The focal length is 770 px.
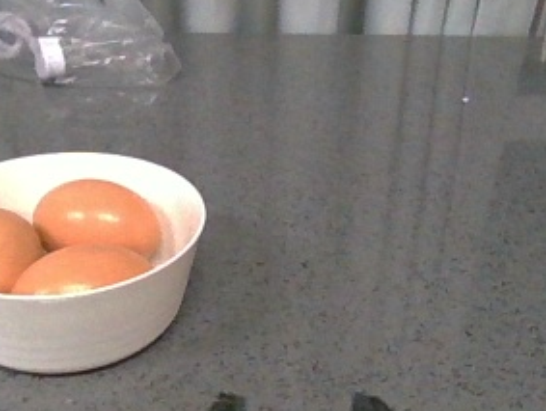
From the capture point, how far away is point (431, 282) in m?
0.359

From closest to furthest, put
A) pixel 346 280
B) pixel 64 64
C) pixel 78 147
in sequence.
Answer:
pixel 346 280
pixel 78 147
pixel 64 64

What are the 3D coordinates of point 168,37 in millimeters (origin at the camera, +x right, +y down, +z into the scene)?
(-96, -153, 703)

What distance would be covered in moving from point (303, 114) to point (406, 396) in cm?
29.3

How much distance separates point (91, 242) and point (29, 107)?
254 mm

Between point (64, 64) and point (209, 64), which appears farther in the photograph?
point (209, 64)

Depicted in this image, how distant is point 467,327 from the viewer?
33.0 centimetres

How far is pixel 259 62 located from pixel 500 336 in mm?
379

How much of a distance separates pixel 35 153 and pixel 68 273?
0.721ft

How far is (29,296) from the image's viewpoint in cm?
25.3

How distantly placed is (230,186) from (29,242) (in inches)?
6.21

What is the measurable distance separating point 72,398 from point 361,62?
44.6 cm

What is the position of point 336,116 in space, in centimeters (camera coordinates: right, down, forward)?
(4.4, -6.2, 54.6)

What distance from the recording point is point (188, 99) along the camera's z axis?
566 mm

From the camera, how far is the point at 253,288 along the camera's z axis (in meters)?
0.348

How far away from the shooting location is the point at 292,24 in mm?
739

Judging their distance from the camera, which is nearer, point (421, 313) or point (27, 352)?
point (27, 352)

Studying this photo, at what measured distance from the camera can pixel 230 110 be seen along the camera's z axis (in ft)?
1.806

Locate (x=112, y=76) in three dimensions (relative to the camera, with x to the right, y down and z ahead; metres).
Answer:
(-0.122, -0.098, 0.582)

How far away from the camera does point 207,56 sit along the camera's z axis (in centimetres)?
65.6

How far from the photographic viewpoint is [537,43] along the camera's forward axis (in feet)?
2.329

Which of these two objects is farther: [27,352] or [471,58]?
[471,58]

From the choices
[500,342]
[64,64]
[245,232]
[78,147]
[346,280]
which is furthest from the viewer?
[64,64]
